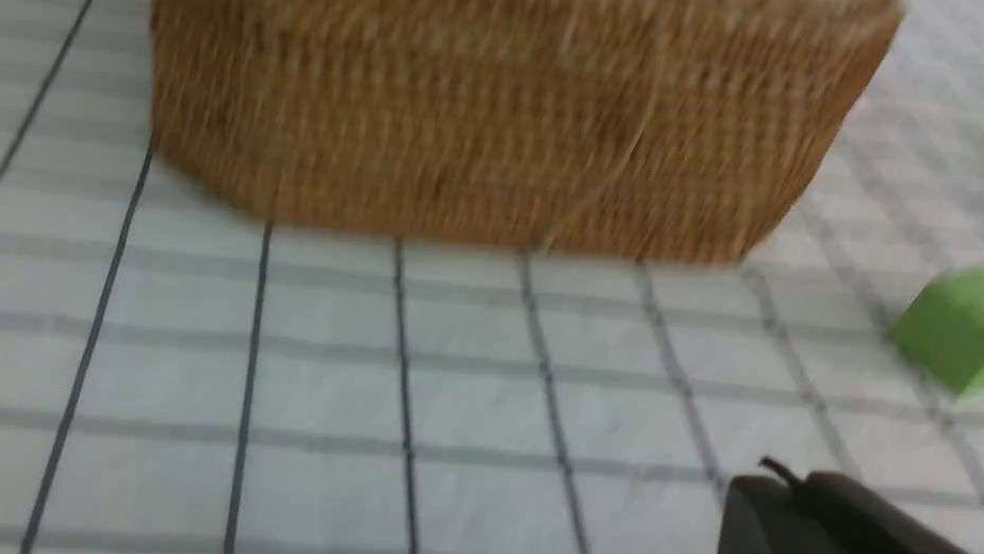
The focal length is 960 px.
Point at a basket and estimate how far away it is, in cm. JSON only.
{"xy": [433, 81], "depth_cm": 31.3}
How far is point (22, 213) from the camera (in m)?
0.338
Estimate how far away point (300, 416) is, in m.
0.286
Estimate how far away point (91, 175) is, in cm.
36.3
